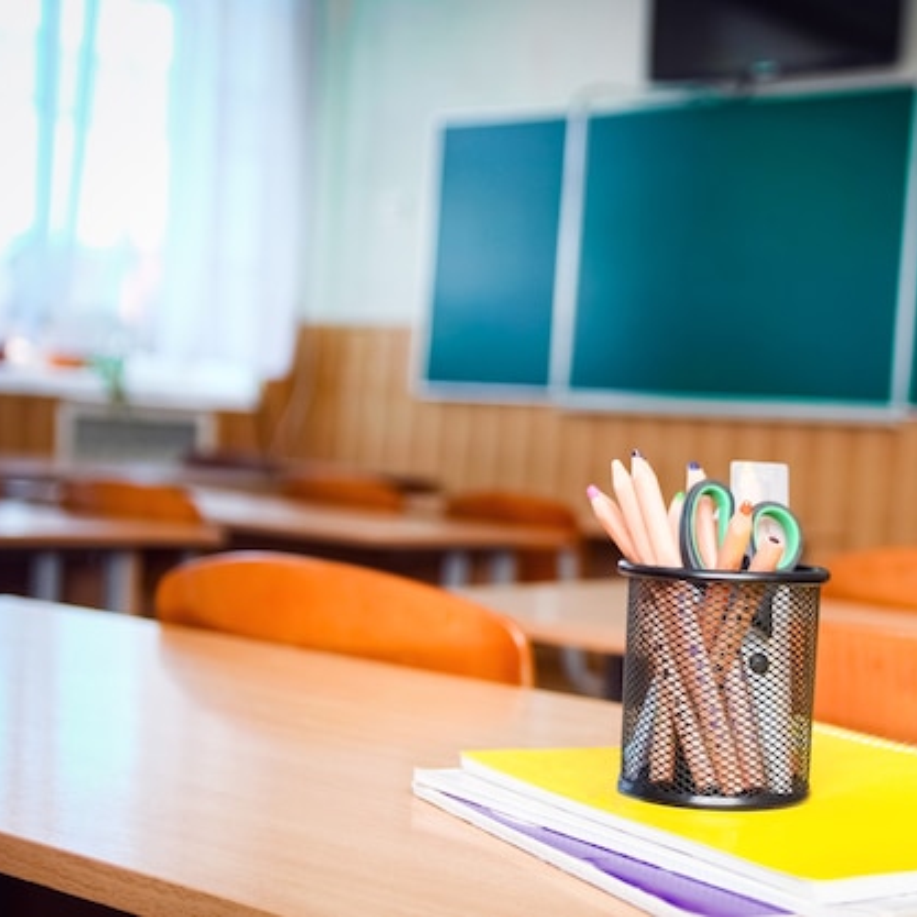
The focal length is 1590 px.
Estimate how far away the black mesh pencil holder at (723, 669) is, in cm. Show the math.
Edge pixels: (719, 571), (719, 809)
Real size parallel to the image plane: about 13.0 cm
Size in pixels = 809 - 571 = 238 px
Depth = focal length * real size / size in pixels = 1590 * 13.0 / 238 = 86.8 cm
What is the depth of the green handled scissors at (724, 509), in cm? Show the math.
Edge pixels: (678, 526), (800, 527)
Real size parallel to the image plane: about 7.0 cm
Size in pixels = sqrt((800 - 678)^2 + (527 - 526)^2) = 122 px
Depth = focal length * real size / size in pixels = 1590 * 7.0 / 122 = 91.2 cm
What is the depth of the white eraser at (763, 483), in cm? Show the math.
Edge pixels: (729, 483), (789, 483)
Real size parallel to the image plane: about 3.7 cm
Size in pixels = 789 - 729 = 60 px
Depth = focal length * real size / size in pixels = 1590 * 3.7 / 60 = 98.0 cm
